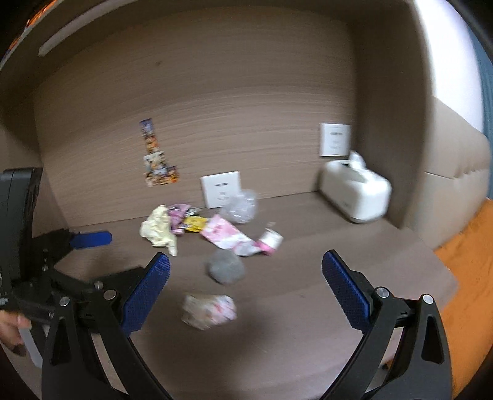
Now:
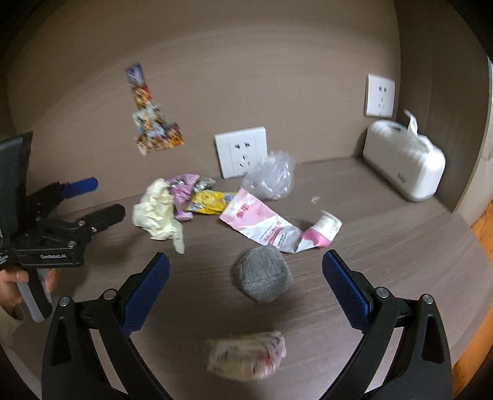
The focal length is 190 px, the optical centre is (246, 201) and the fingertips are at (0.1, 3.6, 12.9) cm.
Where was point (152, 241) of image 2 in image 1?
[153, 248]
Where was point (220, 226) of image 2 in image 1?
[201, 239]
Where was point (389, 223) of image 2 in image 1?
[333, 239]
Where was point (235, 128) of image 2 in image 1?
[218, 171]
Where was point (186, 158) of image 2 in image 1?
[181, 192]
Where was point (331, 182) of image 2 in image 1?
[289, 211]
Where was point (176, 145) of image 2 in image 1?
[174, 182]
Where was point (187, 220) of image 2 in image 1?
[179, 234]
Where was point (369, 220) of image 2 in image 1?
[313, 237]
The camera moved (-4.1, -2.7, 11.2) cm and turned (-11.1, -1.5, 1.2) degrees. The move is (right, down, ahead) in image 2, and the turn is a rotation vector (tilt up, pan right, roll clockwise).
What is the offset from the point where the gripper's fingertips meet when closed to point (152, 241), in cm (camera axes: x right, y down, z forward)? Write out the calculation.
Match in image 1: (153, 248)
Lens distortion: too large to triangulate
Depth by eye: about 24.7 cm
Right of the camera: about -13.6 cm
Down from the camera: about 5.9 cm
Offset = (right, down, depth) - fingertips = (-13.6, 5.9, 24.7) - (0.1, 3.6, 12.9) = (-13.7, 2.3, 11.8) cm
If I closed now, would that point be between the fingertips? no
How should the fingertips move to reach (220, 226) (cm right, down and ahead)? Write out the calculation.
Match in image 1: (201, 239)
Lens distortion: too large to triangulate
Depth by eye: about 25.7 cm
Right of the camera = (x - centre x) * depth / focal length = (220 - 246) * 25.7 / 190 = -3.5 cm
Down from the camera = (y - centre y) * depth / focal length = (226 - 201) * 25.7 / 190 = 3.4 cm
Offset = (right, down, depth) - fingertips = (-3.5, 3.4, 25.7) - (0.1, 3.6, 12.9) = (-3.6, -0.2, 12.8) cm
If I closed now, would that point be between the fingertips? no
